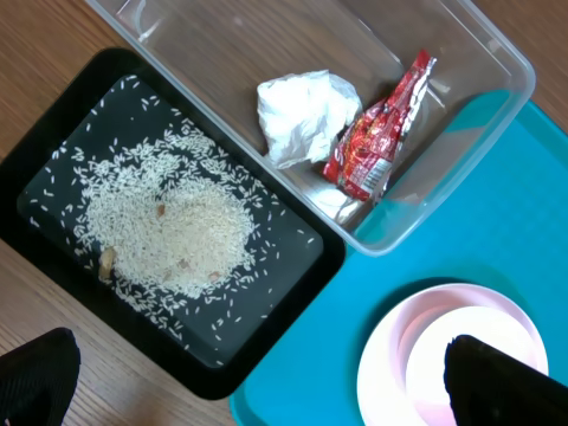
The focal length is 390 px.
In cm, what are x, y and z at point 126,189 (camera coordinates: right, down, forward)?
(-14.5, -2.1, 34.5)

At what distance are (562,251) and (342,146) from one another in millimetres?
256

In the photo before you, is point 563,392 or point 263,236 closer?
point 563,392

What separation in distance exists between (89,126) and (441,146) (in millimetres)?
314

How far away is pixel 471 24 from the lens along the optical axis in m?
0.279

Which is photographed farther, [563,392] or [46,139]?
[46,139]

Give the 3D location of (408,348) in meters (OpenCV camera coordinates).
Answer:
(0.108, 0.118, 0.338)

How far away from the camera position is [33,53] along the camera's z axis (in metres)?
0.335

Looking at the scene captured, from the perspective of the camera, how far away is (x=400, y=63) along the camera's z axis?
36.8cm

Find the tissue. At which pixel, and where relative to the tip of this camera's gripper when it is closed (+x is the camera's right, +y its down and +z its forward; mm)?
(298, 113), offset (17, -115, 218)

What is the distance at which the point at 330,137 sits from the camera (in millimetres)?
328

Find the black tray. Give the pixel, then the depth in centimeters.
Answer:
[15, 195], 33.2 centimeters

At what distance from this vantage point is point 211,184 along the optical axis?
1.162 ft

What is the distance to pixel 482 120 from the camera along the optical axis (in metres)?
0.303

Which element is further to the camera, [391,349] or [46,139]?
[391,349]

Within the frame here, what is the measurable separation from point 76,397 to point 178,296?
0.138 meters

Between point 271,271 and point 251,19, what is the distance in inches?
9.28

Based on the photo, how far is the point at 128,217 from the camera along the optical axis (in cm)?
34.7

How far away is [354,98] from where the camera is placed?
0.325 m

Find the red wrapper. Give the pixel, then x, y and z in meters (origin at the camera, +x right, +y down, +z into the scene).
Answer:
(381, 131), at (0.080, -0.067, 0.321)
